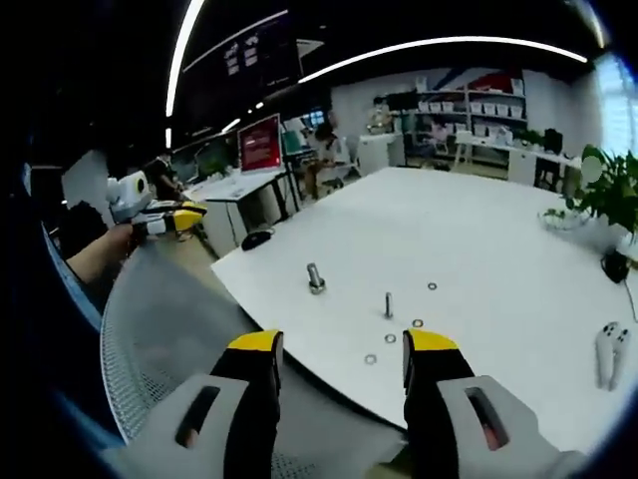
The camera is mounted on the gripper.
The camera depth at the point at [354, 296] is 42.2cm.
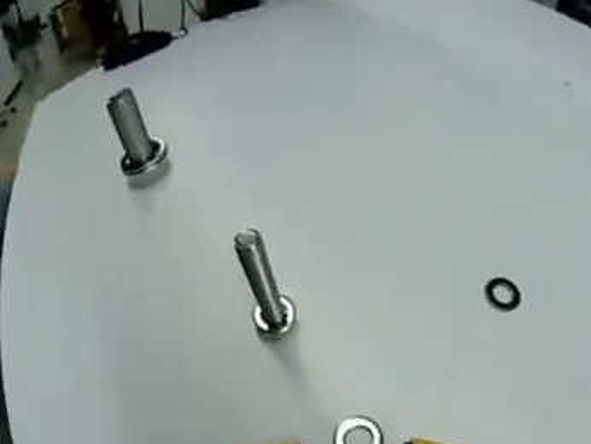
The camera depth at the point at [149, 386] is 14.8cm.
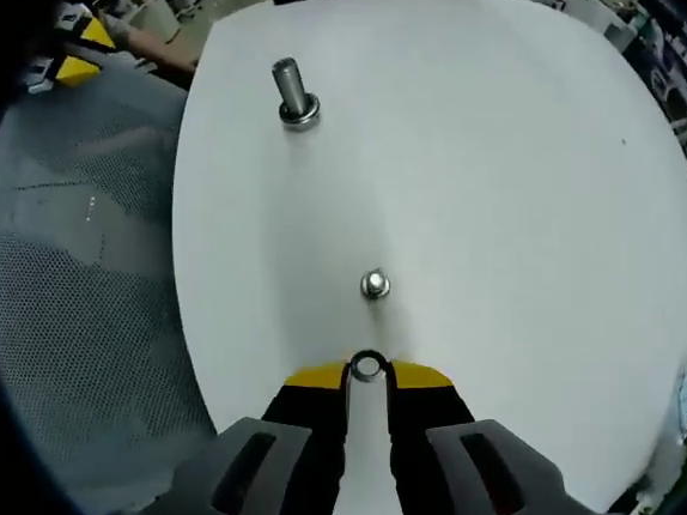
The camera depth at the point at [253, 341] is 18.1cm.
